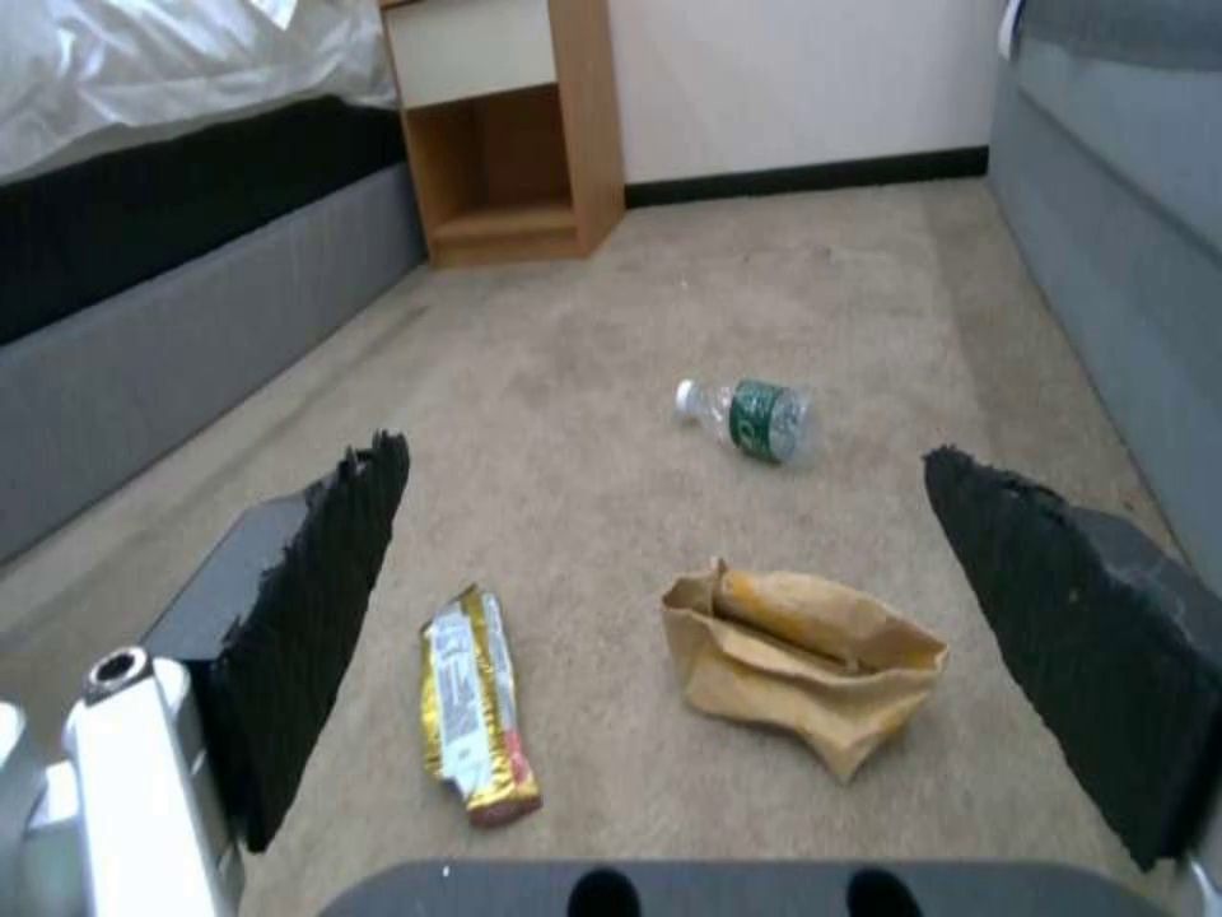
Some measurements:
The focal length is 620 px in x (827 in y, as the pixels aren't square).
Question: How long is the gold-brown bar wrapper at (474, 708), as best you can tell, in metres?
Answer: 0.164 metres

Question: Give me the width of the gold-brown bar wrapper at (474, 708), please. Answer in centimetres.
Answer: 7.2 centimetres

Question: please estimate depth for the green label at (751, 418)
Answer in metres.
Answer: 0.670 metres

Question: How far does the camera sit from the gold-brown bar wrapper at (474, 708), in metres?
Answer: 0.468 metres

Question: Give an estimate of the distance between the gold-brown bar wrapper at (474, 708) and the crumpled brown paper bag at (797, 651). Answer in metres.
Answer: 0.240 metres

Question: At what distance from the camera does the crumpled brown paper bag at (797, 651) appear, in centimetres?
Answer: 44.0 centimetres

